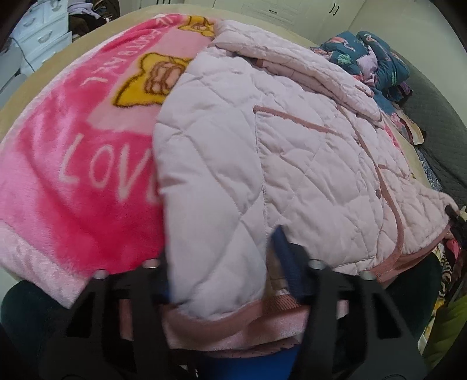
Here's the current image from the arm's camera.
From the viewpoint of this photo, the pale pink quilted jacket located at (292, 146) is 15.8 cm away.
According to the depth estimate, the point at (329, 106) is 27.8 cm from the camera.
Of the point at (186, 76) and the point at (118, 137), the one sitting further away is the point at (186, 76).
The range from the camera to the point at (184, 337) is 7.4 cm.
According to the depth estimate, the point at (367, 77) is 74.4 cm from the camera.
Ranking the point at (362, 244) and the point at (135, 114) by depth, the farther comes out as the point at (135, 114).
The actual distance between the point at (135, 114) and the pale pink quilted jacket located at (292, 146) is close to 16.8 cm.
